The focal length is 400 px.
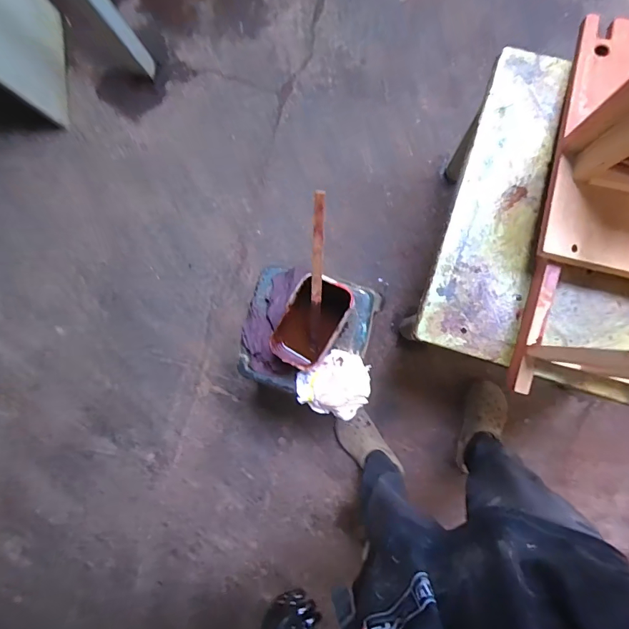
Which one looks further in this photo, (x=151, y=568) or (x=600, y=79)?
(x=151, y=568)

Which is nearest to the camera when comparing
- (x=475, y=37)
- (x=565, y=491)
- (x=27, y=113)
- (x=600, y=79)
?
(x=600, y=79)

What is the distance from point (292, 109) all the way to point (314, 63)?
0.178 meters

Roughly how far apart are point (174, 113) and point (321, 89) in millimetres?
520

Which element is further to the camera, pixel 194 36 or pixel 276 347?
pixel 194 36

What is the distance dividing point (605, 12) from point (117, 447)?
218.3 centimetres

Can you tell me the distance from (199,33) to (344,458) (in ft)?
5.060

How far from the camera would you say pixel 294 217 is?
1350 mm

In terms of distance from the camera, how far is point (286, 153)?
1.353 m

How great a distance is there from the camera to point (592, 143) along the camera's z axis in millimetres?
664

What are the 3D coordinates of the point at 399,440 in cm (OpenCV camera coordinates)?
(26.7, 39.4, 126.4)

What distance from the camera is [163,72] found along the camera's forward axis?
1435mm

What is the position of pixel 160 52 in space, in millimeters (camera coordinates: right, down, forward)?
(-553, -940, 1451)

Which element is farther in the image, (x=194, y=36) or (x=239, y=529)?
(x=194, y=36)

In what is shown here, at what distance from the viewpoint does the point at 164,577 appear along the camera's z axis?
129.5 cm

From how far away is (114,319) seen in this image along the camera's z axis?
1358 millimetres

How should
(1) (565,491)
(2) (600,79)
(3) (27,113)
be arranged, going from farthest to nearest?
(3) (27,113) > (1) (565,491) > (2) (600,79)

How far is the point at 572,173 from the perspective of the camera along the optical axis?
0.714 meters

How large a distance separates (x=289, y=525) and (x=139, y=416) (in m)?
0.594

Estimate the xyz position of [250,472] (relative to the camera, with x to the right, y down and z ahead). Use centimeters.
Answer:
(-20.5, 50.9, 129.9)

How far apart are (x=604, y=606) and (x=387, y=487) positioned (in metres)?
0.413

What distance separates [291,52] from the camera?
54.88 inches

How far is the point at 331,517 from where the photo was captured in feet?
4.188
